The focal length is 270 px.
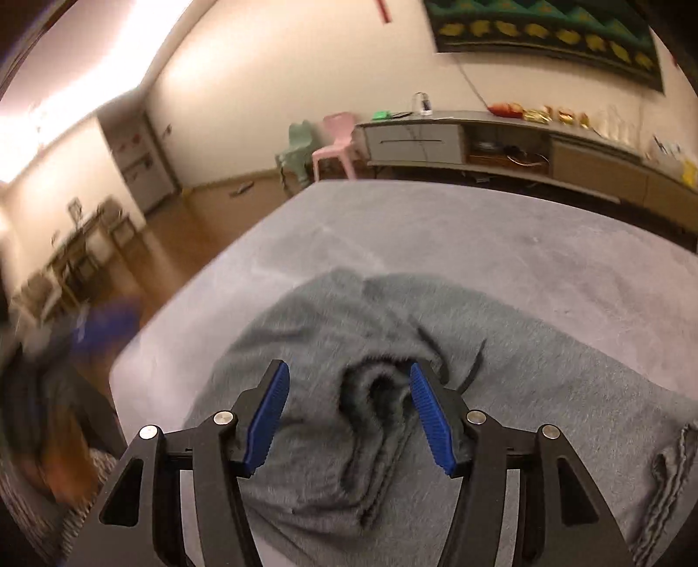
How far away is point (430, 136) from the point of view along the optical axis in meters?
1.379

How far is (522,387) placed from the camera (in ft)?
0.728

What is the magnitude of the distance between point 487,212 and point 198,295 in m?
0.669

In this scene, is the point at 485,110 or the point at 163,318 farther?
the point at 485,110

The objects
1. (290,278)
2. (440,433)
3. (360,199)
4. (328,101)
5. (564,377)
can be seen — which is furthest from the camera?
(328,101)

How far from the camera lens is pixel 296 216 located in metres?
0.705

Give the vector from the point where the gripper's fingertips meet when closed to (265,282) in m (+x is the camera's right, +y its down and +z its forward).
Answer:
(-0.169, -0.060, 0.382)

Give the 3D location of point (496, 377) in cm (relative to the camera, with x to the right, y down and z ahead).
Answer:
(15.0, 8.5, 23.9)

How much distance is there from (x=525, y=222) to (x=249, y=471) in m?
0.594

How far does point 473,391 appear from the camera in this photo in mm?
239

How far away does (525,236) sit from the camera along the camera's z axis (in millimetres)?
429

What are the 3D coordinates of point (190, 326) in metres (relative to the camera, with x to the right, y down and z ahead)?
(-0.319, 0.063, 0.470)

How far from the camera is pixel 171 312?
526mm

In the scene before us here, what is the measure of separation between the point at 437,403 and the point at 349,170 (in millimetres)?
2108

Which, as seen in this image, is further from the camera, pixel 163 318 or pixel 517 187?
pixel 517 187

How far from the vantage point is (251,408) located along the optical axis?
3.20 inches

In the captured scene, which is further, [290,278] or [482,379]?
[290,278]

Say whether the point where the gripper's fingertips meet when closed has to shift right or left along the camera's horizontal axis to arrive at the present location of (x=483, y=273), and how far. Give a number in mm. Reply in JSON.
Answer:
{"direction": "right", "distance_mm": 211}

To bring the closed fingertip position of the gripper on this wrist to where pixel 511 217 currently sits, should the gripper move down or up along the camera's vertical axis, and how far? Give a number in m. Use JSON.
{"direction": "up", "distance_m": 0.200}

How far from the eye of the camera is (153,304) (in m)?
1.624

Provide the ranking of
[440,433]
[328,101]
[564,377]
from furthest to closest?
1. [328,101]
2. [564,377]
3. [440,433]

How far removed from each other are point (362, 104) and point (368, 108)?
62mm

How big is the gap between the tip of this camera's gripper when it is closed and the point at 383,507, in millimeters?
177

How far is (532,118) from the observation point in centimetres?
107.3

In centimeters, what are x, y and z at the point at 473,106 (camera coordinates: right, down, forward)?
(80.0, -122.4, 130.0)

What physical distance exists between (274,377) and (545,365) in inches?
10.72

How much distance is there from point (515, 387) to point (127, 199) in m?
5.076
